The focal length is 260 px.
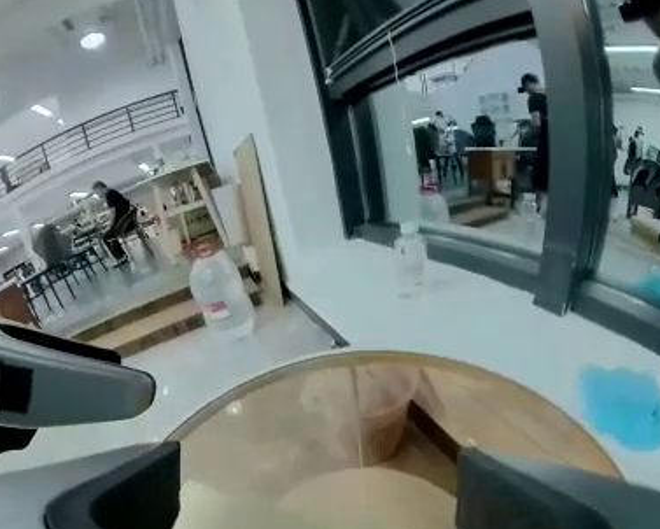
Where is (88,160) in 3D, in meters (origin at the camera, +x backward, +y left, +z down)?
(-5.025, 5.803, -2.905)

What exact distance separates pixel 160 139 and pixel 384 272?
7254 millimetres

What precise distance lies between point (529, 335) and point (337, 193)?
0.95 metres

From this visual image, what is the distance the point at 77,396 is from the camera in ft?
0.24

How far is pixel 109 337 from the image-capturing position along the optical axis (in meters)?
1.47

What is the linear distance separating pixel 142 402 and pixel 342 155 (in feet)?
3.96

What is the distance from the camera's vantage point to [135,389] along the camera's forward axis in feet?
0.31

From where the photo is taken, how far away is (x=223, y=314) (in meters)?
1.27

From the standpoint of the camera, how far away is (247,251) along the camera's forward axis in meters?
2.10

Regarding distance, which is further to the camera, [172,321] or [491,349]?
[172,321]

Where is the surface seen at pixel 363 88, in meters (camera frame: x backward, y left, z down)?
(-0.974, -0.133, -0.689)

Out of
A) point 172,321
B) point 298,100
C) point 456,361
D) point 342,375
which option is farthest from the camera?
point 172,321

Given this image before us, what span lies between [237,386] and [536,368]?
20.12 inches

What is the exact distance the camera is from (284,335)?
1306mm

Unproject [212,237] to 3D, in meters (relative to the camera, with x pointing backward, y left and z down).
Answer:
(-2.969, 1.370, -0.355)

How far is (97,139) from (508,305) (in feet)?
26.94

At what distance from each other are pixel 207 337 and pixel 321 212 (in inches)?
38.20

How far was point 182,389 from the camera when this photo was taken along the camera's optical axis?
1.03 meters

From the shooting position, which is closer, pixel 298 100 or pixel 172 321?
pixel 298 100

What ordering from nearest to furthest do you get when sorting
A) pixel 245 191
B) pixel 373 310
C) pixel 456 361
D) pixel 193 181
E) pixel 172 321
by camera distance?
1. pixel 456 361
2. pixel 373 310
3. pixel 172 321
4. pixel 245 191
5. pixel 193 181

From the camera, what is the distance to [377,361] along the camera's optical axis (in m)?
0.40

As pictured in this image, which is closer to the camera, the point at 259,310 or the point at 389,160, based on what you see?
the point at 389,160

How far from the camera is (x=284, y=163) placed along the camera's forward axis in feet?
3.56
